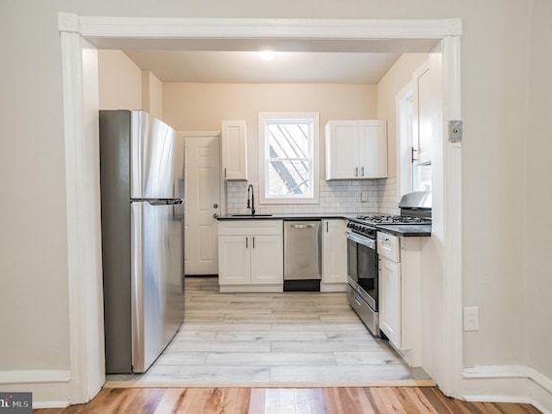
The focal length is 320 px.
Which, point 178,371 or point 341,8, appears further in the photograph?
point 178,371

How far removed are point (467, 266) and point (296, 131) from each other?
3315 mm

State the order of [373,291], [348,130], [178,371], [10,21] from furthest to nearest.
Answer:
[348,130], [373,291], [178,371], [10,21]

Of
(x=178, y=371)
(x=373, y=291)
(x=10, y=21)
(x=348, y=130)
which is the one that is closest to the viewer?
(x=10, y=21)

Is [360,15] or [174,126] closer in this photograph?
[360,15]

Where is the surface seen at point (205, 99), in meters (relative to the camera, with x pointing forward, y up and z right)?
(4.55, 1.55, -1.02)

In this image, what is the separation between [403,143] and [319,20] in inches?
92.6

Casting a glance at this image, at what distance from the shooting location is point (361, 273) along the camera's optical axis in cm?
284

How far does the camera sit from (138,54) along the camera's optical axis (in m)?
3.67

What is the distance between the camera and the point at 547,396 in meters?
1.58

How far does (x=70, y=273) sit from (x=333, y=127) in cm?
332

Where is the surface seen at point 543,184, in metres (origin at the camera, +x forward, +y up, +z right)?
(1.61, 0.11, 1.36)

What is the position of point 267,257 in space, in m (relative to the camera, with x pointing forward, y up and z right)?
(3.80, -0.61, -0.10)

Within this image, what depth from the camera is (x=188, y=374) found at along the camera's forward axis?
78.5 inches

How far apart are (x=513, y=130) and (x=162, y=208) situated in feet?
7.15

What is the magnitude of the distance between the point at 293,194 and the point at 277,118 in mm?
1098

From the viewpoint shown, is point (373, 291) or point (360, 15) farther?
point (373, 291)

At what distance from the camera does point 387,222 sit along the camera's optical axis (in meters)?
2.56

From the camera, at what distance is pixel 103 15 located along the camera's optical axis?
1.67 m

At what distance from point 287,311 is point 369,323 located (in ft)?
2.82

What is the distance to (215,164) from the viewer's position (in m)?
4.66

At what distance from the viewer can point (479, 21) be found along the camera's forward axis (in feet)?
5.55

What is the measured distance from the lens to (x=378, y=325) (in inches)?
96.7
